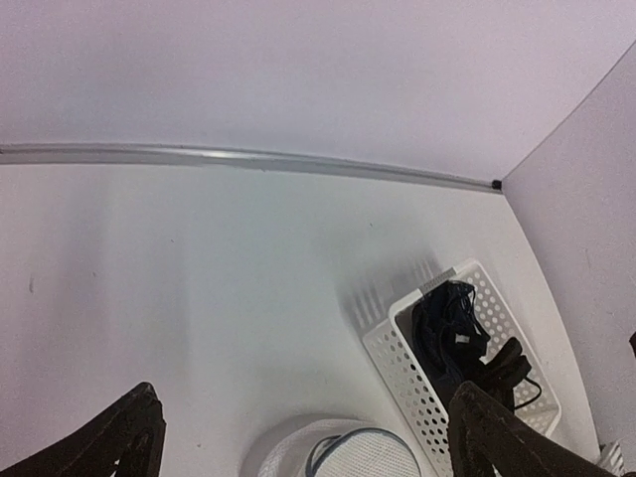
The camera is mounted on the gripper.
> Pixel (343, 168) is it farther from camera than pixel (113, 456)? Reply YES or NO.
YES
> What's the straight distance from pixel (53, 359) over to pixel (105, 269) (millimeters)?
123 mm
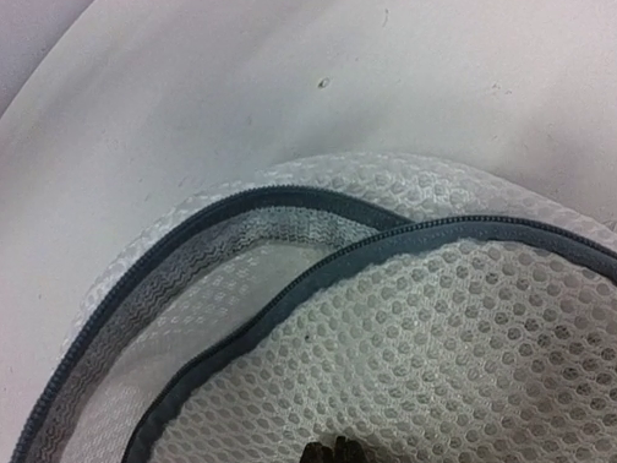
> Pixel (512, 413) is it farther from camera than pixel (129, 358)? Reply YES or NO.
NO
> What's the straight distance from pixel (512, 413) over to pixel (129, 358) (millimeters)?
107 mm
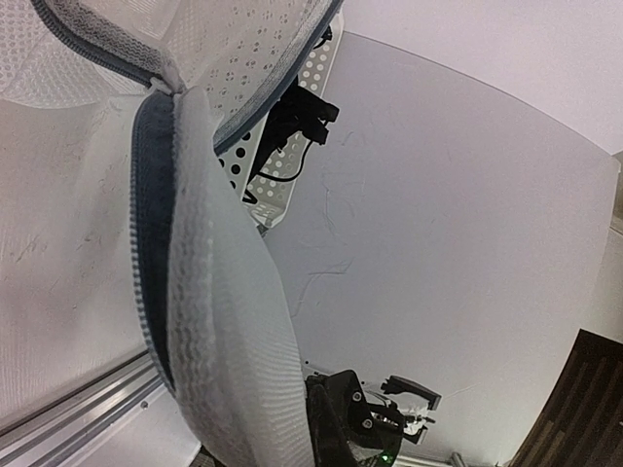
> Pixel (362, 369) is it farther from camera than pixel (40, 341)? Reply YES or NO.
YES
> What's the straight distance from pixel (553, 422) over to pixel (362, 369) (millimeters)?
2099 mm
